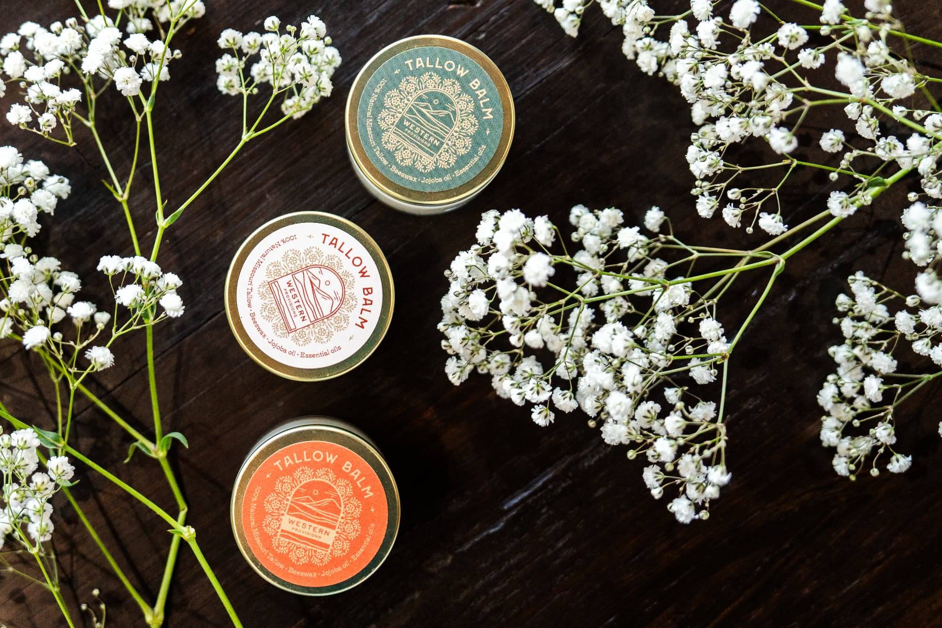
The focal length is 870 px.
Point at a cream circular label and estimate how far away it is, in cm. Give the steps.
Location: (310, 295)
Opposite edges: (236, 289), (387, 305)
Apparent span = √((387 − 236)² + (305 − 289)²) = 152 px
True span ≈ 5.9 cm
Depth = focal length × true span ÷ apparent span = 870 × 5.9 ÷ 152 = 33.8 cm
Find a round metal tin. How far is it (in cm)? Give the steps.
Location: (428, 124)
Opposite edges: (402, 208), (455, 39)
Apparent span = √((455 − 402)² + (208 − 39)²) = 177 px
True span ≈ 7.0 cm
Depth = focal length × true span ÷ apparent span = 870 × 7.0 ÷ 177 = 34.4 cm
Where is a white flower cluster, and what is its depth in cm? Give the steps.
Location: (594, 341)
Opposite edges: (478, 240), (727, 474)
Apparent span = √((727 − 478)² + (474 − 240)²) = 342 px
True span ≈ 12.9 cm
Depth = focal length × true span ÷ apparent span = 870 × 12.9 ÷ 342 = 32.8 cm
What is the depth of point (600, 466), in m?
0.374
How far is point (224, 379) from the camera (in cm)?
36.7
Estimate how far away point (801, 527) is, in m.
0.376
